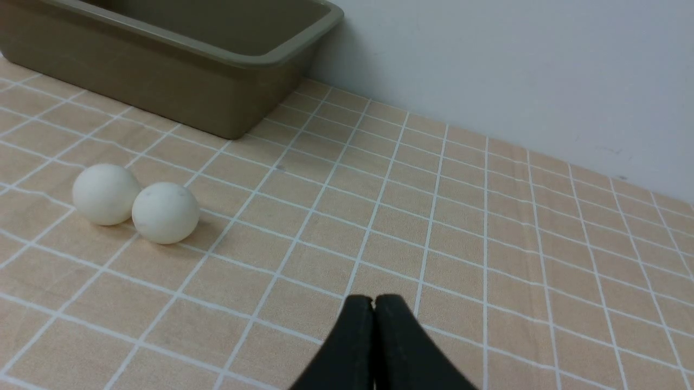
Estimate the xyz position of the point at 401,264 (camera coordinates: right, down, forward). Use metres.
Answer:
(0.041, 0.049, 0.371)

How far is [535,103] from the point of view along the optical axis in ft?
1.831

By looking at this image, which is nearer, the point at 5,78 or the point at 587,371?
the point at 587,371

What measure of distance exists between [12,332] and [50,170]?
14.4 centimetres

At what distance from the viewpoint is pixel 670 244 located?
49.5 cm

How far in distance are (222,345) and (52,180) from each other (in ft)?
0.610

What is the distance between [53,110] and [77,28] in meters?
0.074

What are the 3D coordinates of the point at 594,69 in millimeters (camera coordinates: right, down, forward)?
(262, -138, 523)

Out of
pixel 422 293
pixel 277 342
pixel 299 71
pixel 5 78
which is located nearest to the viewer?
pixel 277 342

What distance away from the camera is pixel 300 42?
1.384 feet

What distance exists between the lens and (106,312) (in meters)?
0.278

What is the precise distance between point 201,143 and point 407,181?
0.191 meters

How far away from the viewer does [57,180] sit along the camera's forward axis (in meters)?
0.354

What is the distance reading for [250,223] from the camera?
0.362 m

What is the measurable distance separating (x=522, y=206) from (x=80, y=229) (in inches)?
15.06

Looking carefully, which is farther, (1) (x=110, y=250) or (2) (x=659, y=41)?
(2) (x=659, y=41)

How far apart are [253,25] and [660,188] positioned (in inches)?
20.07

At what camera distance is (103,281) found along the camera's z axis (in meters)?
0.294

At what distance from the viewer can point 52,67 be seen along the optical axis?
43.9 centimetres

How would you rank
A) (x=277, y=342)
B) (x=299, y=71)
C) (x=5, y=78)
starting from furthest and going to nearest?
(x=299, y=71) → (x=5, y=78) → (x=277, y=342)

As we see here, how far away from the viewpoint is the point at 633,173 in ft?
1.895

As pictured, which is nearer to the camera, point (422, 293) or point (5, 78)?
point (422, 293)

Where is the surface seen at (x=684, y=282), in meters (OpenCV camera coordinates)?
(0.307, 0.076, 0.449)
